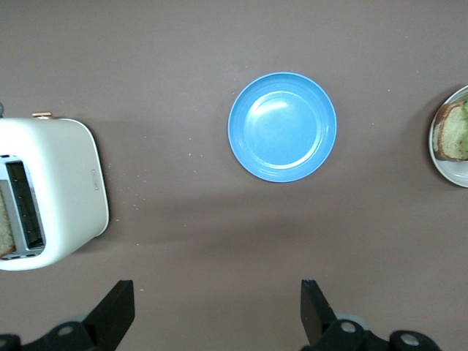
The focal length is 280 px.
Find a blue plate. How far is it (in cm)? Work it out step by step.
Pixel: (281, 124)
Opposite edges: (282, 72), (282, 181)
Span in the image = 181 - 72 = 109 px
Actual span ≈ 19.8 cm
Distance from the camera = focal length · actual span / span in the image = 280 · 19.8 / 109 = 50.9 cm
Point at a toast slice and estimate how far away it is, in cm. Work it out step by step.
Pixel: (450, 124)
Opposite edges: (450, 104), (450, 159)
Span in the image = 159 - 104 = 55 px
Actual span ≈ 10.0 cm
Distance from the camera = focal length · actual span / span in the image = 280 · 10.0 / 55 = 50.9 cm
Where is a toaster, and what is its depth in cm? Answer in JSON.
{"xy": [54, 208], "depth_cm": 40.1}
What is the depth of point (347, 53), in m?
0.517
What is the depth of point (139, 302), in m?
0.595
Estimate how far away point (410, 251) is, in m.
0.577
